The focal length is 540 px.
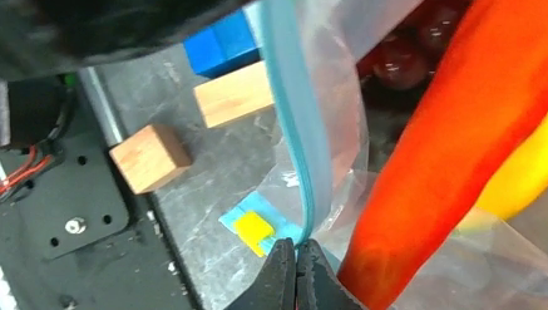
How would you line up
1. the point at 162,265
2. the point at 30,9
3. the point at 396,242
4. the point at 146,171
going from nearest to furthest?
the point at 30,9, the point at 396,242, the point at 146,171, the point at 162,265

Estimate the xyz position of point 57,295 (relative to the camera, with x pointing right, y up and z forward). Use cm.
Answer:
(-14.2, -9.3, 35.8)

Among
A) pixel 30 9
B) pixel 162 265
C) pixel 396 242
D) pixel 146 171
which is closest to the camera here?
pixel 30 9

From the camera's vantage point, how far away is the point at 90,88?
13.86 inches

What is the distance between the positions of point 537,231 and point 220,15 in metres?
0.289

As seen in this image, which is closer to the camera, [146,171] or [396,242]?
[396,242]

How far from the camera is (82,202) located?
349 millimetres

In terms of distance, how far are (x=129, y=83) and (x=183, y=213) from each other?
88mm

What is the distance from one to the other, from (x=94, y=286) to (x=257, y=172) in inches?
5.19

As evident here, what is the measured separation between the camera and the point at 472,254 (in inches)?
12.19

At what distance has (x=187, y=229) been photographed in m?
0.344

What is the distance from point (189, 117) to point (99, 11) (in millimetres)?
282

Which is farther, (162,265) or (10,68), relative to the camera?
(162,265)

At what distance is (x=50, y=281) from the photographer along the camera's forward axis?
35.9cm

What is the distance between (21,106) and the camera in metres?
0.307

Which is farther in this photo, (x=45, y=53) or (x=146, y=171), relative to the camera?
(x=146, y=171)

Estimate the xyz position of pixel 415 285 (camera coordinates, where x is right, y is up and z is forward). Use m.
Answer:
(0.085, -0.078, 0.317)

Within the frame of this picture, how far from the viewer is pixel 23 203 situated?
0.357m

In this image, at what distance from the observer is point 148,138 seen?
12.40 inches

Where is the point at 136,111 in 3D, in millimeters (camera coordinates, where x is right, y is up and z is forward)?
(-86, 27, 348)

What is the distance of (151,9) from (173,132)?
11.12 inches

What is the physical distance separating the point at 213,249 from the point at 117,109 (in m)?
0.107

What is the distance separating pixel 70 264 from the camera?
1.169 feet
